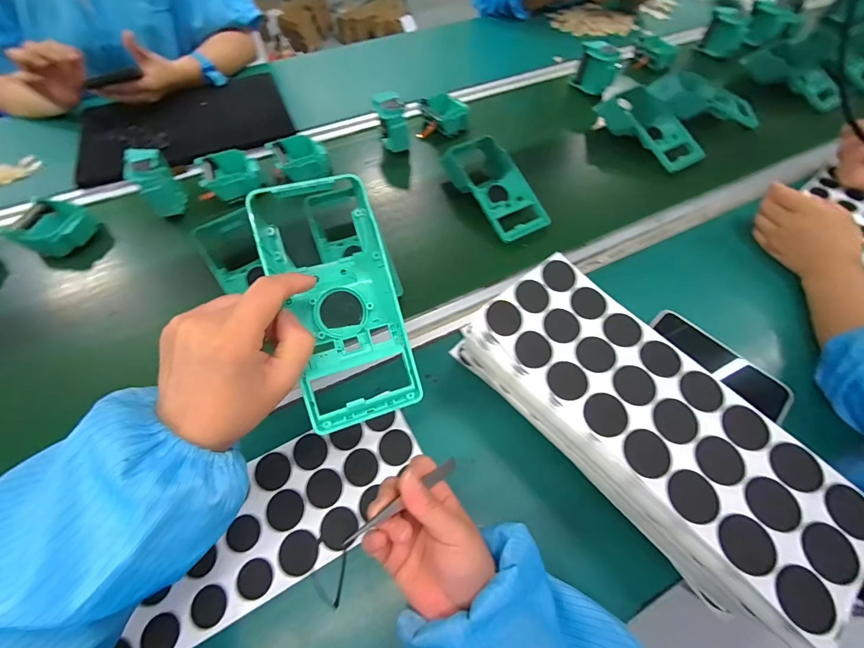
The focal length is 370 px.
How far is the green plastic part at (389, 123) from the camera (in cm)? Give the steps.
Edges: (385, 92), (400, 153)
True size ≈ 10.4 cm
Apparent size = √((400 − 385)² + (153 − 92)²) = 63 px
Distance = focal length × true size / apparent size = 370 × 10.4 / 63 = 61.1 cm
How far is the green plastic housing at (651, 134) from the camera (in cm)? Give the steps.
Edges: (613, 96), (686, 168)
True size ≈ 17.9 cm
Apparent size = √((686 − 613)² + (168 − 96)²) = 103 px
Distance = focal length × true size / apparent size = 370 × 17.9 / 103 = 64.3 cm
